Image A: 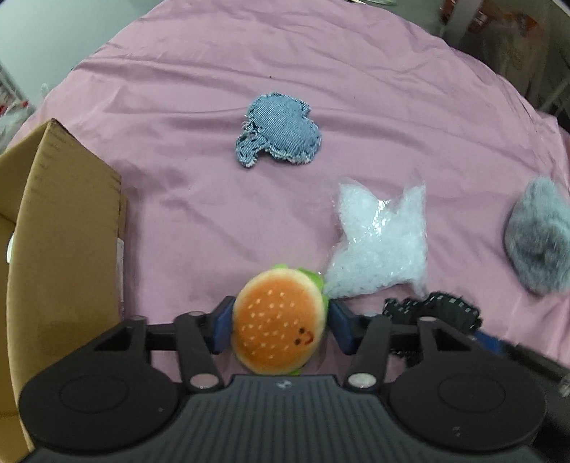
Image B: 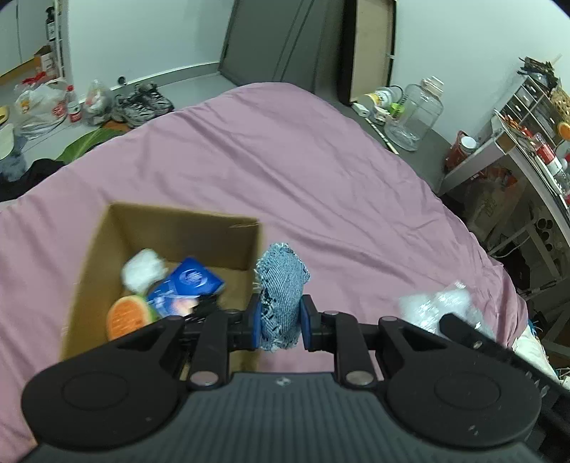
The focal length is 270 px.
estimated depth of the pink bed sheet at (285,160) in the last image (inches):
16.4
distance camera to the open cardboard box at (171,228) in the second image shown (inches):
9.2
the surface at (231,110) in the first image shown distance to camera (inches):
8.0
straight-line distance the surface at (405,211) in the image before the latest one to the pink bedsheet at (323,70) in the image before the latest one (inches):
7.1
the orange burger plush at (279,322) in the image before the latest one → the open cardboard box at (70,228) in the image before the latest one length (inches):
4.7
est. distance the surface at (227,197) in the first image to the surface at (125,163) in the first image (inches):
3.8
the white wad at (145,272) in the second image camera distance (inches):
9.4
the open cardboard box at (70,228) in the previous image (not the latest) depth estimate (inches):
4.3
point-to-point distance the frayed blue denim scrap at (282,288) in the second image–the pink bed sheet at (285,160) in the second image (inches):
12.5
